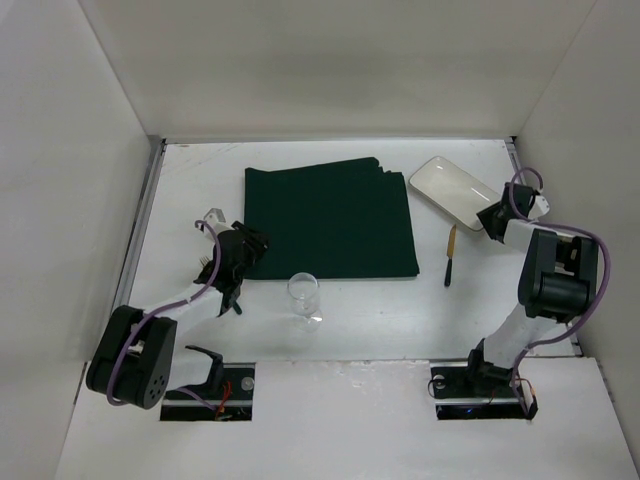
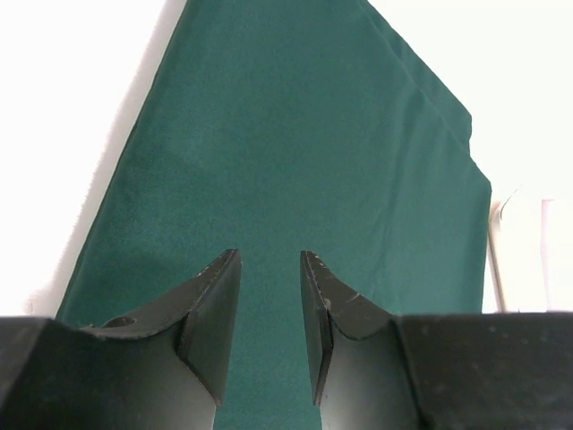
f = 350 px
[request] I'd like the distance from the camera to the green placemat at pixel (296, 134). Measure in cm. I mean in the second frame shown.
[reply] Approximately 25.2 cm
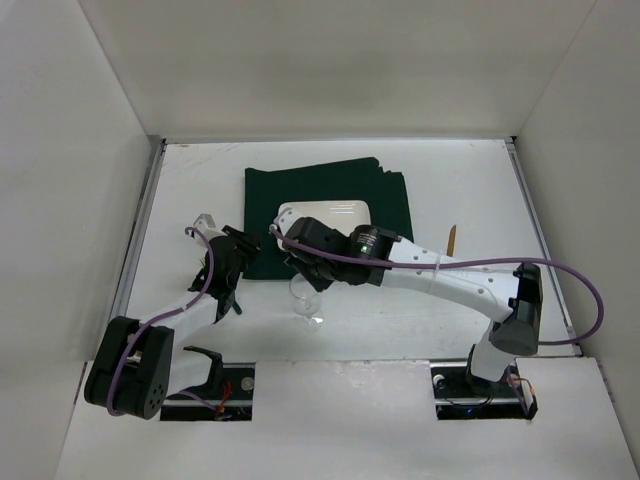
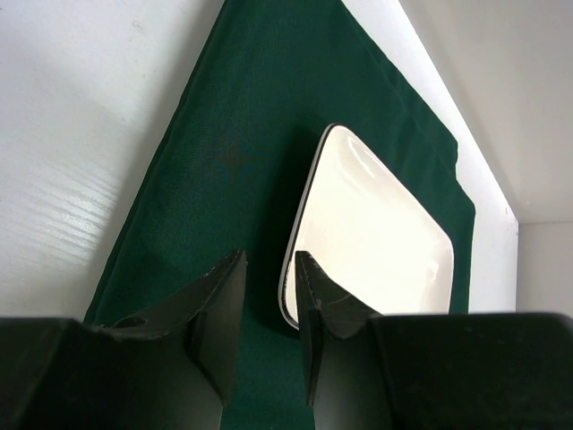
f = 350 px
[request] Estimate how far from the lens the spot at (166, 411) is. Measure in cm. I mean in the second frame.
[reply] Approximately 6.7 cm
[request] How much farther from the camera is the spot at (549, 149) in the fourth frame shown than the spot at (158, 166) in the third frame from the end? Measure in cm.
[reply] 45.2 cm
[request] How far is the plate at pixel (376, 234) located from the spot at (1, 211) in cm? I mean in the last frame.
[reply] Approximately 26.4 cm
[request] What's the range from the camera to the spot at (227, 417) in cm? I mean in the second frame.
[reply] Approximately 20.0 cm
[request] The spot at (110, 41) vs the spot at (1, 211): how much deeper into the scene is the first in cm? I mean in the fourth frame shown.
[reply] Approximately 3.6 cm
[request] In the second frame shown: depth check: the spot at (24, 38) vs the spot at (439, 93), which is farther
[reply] The spot at (439, 93)
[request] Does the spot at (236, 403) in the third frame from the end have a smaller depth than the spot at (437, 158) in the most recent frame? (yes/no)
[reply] Yes
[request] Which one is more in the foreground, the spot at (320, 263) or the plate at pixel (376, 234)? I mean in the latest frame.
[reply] The spot at (320, 263)
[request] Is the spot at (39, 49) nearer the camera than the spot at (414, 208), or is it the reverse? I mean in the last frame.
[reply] The spot at (39, 49)
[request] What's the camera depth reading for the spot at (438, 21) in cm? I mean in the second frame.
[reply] Approximately 44.4 cm
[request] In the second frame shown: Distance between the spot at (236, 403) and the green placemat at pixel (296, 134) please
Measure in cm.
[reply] Approximately 17.9 cm
